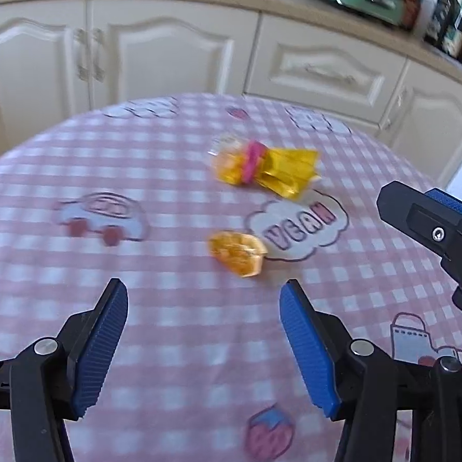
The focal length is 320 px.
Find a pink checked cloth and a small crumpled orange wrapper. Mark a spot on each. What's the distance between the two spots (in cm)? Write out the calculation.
Pink checked cloth: pixel (6, 199), depth ≈ 21.4 cm
Small crumpled orange wrapper: pixel (238, 253), depth ≈ 20.3 cm
Difference across the image ≈ 17.7 cm
Depth difference = 21.4 − 20.3 = 1.1 cm
Total distance = √(difference across the image² + depth difference²) = √(17.7² + 1.1²) = 17.7 cm
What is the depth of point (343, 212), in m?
0.253
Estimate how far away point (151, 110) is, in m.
0.320
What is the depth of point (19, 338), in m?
0.147
